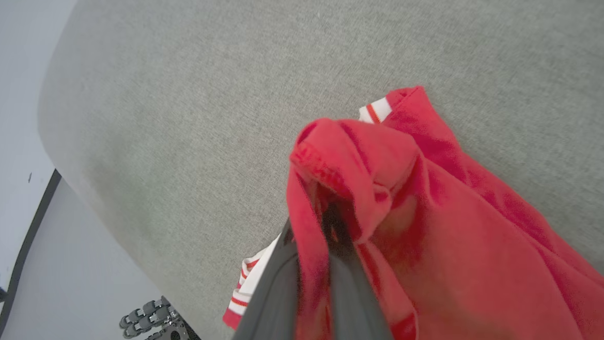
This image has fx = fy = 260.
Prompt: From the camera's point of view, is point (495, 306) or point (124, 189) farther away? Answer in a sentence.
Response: Checking point (124, 189) against point (495, 306), the farther from the camera turns out to be point (124, 189).

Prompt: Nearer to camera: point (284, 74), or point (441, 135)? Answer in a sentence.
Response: Comparing how far point (284, 74) and point (441, 135) are from the camera, the nearer is point (441, 135).

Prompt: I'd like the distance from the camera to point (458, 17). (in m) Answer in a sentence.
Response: Seen from the camera, point (458, 17) lies at a depth of 0.153 metres.

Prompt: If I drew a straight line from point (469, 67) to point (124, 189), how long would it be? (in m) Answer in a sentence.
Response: The actual distance between point (469, 67) and point (124, 189) is close to 0.321 metres.

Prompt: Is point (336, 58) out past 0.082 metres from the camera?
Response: yes

